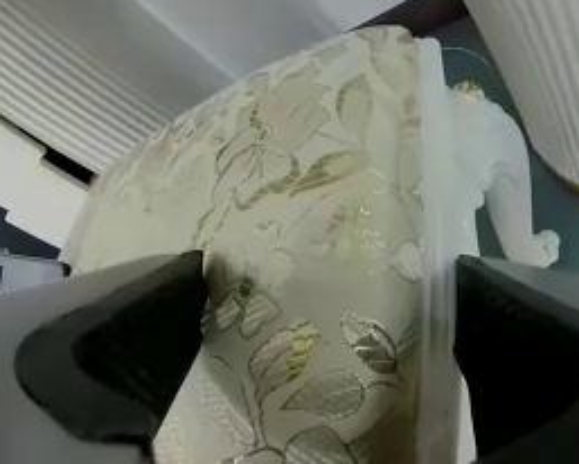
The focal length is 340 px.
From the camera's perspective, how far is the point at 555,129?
11.17 inches

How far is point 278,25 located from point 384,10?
265 mm

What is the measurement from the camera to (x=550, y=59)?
0.19 m

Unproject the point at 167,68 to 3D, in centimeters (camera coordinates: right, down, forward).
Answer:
(-18.2, -22.2, 43.9)

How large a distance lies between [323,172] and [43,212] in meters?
0.48

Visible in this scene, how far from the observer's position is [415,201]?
0.08m

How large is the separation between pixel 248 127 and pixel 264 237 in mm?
39

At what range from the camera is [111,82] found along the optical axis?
0.38 m

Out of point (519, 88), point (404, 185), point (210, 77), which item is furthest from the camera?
point (210, 77)

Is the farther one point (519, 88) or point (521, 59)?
point (519, 88)

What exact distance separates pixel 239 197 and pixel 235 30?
81.9 centimetres

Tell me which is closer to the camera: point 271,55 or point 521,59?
point 521,59

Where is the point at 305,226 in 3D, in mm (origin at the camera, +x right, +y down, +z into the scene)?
(4, -1, 92)

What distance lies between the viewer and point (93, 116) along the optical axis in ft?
1.25

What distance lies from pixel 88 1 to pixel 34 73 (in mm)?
131

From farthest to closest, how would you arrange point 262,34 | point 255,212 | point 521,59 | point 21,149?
1. point 262,34
2. point 21,149
3. point 521,59
4. point 255,212

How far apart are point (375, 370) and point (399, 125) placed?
0.06 m

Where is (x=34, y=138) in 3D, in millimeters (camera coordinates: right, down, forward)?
(-313, -88, 363)

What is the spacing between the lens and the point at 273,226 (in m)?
0.10

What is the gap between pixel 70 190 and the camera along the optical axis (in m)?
0.40

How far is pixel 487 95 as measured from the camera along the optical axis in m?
0.49

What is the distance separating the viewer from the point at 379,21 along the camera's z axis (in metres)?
0.64

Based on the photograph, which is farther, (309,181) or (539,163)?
(539,163)
